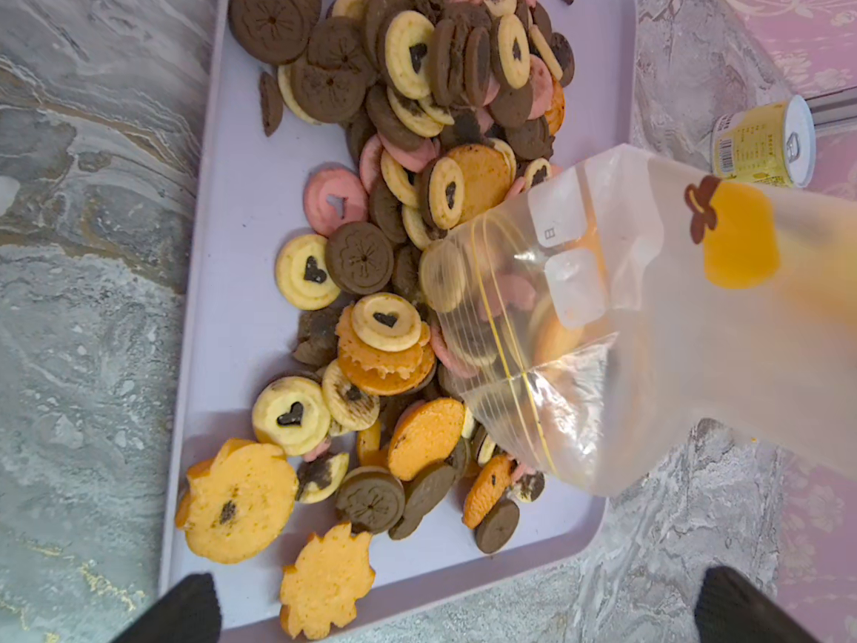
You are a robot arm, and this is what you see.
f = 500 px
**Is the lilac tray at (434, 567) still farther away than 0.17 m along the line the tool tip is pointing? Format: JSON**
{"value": false}

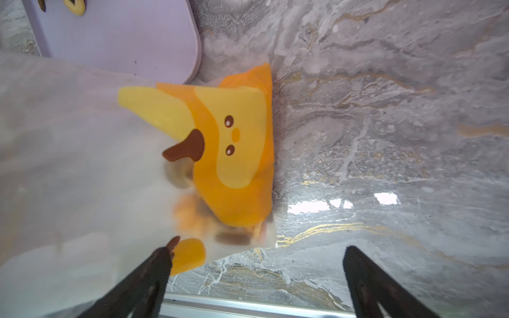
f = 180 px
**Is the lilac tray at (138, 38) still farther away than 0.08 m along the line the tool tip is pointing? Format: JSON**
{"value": true}

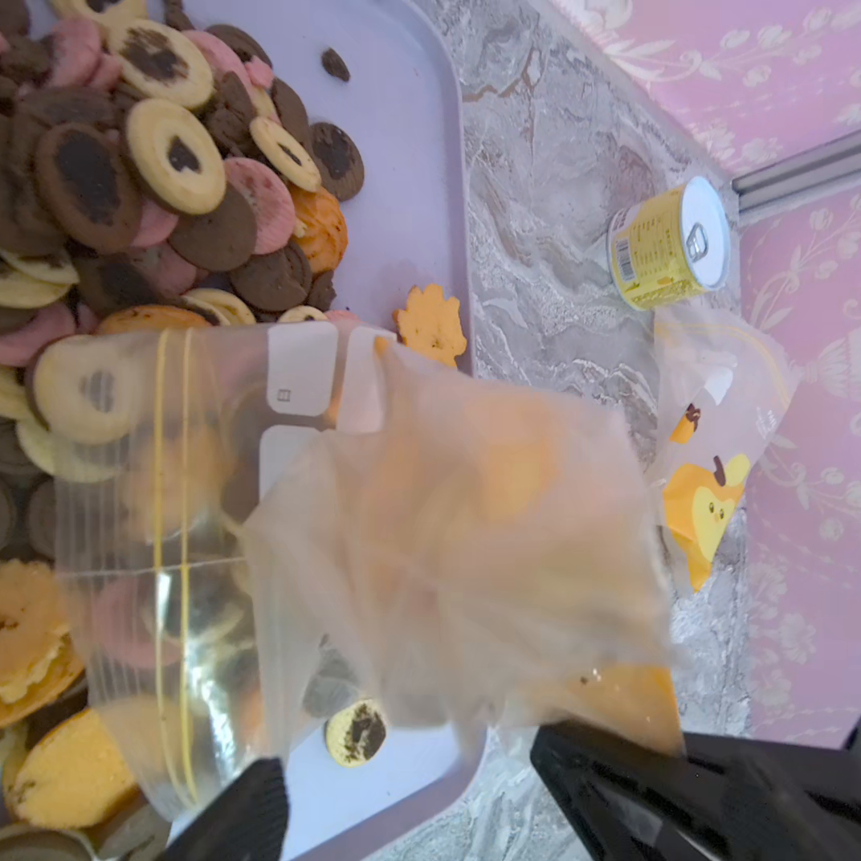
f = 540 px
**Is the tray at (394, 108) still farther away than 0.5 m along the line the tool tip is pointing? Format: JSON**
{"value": false}

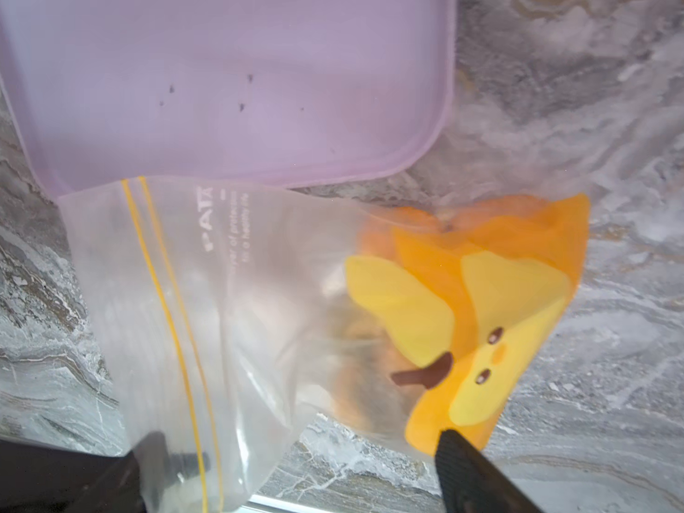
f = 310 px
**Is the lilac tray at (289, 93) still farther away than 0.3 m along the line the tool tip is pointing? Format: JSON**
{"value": false}

